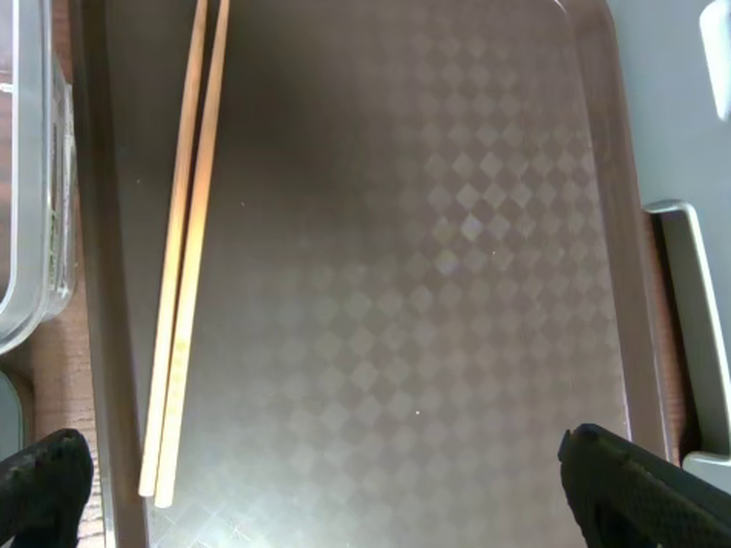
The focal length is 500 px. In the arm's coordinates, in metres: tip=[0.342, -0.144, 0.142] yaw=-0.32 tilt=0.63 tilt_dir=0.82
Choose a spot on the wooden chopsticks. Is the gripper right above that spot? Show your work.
Wooden chopsticks: pixel (192, 267)
Where the gripper would land: (232, 380)
Gap right in the image ≈ -0.020 m
Gap up in the image ≈ 0.053 m
Image right, in the arm's axes = (cos(yaw), sin(yaw)) = (cos(-0.32), sin(-0.32)) = (0.949, -0.315)
Image up, in the arm's axes = (-sin(yaw), cos(yaw)) = (0.315, 0.949)
Move = gap right * image right + gap up * image up = -0.020 * (0.949, -0.315) + 0.053 * (0.315, 0.949) = (-0.002, 0.057) m
Target = tip + move = (0.342, -0.144) + (-0.002, 0.057) = (0.340, -0.087) m
Length of the move = sqrt((-0.002)^2 + 0.057^2) = 0.057 m
Lined up (within 0.02 m)? 0.057 >= 0.02, so no
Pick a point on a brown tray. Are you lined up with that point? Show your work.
Brown tray: pixel (447, 231)
Where the gripper would land: (232, 380)
Gap right in the image ≈ 0.113 m
Gap up in the image ≈ 0.079 m
Image right, in the arm's axes = (cos(yaw), sin(yaw)) = (cos(-0.32), sin(-0.32)) = (0.949, -0.315)
Image up, in the arm's axes = (-sin(yaw), cos(yaw)) = (0.315, 0.949)
Move = gap right * image right + gap up * image up = 0.113 * (0.949, -0.315) + 0.079 * (0.315, 0.949) = (0.132, 0.039) m
Target = tip + move = (0.342, -0.144) + (0.132, 0.039) = (0.474, -0.105) m
Length of the move = sqrt(0.132^2 + 0.039^2) = 0.138 m
Lined up (within 0.02 m)? 0.138 >= 0.02, so no
